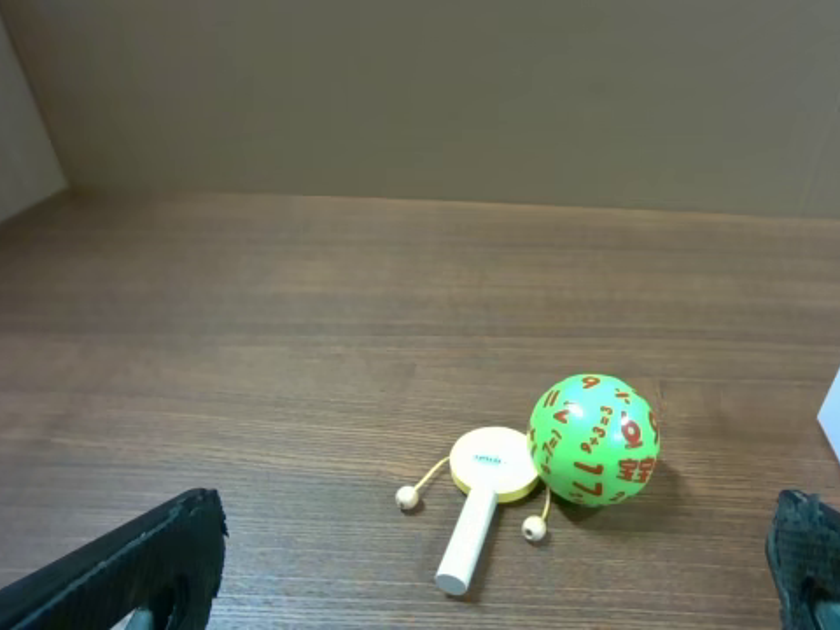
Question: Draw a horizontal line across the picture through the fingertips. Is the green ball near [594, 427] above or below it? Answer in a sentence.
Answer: The green ball near [594, 427] appears above the fingertips in the picture.

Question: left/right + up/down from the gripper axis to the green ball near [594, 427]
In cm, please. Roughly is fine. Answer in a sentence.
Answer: Go 4 cm right and 9 cm down.

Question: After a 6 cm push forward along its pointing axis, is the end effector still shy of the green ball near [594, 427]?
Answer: Yes

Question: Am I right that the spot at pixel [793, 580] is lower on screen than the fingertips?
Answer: Yes.

